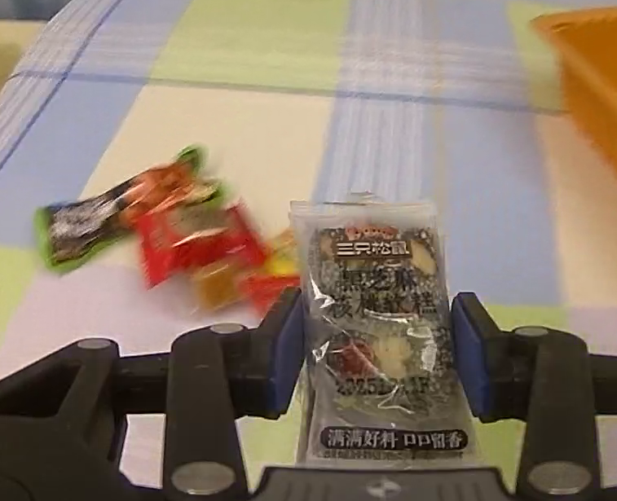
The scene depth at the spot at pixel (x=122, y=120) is 42 cm.
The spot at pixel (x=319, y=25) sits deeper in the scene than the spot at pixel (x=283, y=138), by 9 cm.
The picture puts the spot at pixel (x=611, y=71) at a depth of 41 cm.
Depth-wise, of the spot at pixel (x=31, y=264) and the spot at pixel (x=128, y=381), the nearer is the spot at pixel (x=128, y=381).
